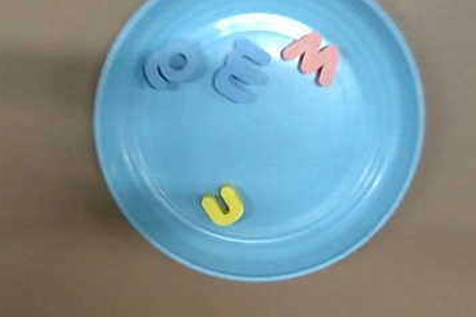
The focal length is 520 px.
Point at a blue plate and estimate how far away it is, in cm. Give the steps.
Pixel: (320, 169)
Opposite edges: (142, 235), (375, 3)
Apparent span = √((375 − 142)² + (235 − 3)²) = 329 px
Physical span ≈ 19.7 cm
Distance from the camera = focal length × physical span / apparent span = 520 × 19.7 / 329 = 31.1 cm
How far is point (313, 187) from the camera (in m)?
0.335
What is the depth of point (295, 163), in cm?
33.3
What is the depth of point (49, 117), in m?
0.334
